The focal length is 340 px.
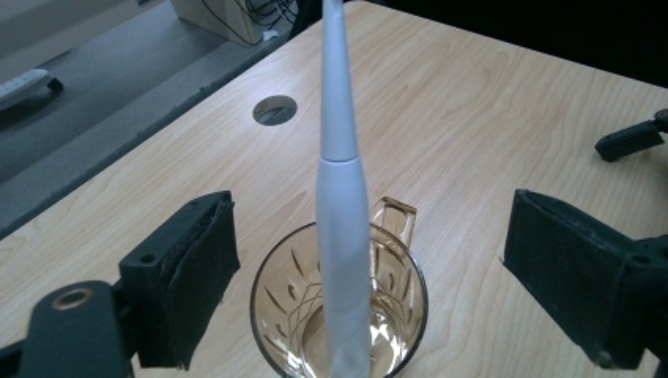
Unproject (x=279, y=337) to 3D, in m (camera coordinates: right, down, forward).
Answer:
(-0.027, 0.074, 0.169)

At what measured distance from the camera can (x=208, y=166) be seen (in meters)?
0.336

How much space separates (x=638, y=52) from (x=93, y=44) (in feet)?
6.958

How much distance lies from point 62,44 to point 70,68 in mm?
691

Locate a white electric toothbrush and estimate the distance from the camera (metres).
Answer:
(341, 213), 0.139 metres

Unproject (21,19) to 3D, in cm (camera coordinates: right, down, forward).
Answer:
(-87.4, -47.4, 95.2)

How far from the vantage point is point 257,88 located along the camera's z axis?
15.77 inches

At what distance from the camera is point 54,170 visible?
1.214m

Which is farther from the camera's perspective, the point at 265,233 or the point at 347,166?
the point at 265,233

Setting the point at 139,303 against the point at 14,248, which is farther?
the point at 14,248

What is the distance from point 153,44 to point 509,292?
1892 millimetres

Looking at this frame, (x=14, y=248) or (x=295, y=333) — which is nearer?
(x=295, y=333)

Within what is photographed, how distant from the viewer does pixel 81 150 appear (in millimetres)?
1261

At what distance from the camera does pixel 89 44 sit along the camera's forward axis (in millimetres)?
1704

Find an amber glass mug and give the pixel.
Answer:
[278, 277]

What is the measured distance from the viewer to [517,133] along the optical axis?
325 mm

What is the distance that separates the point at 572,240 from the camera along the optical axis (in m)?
0.073

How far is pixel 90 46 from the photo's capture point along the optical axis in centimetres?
169.6

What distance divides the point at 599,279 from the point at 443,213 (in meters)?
0.217
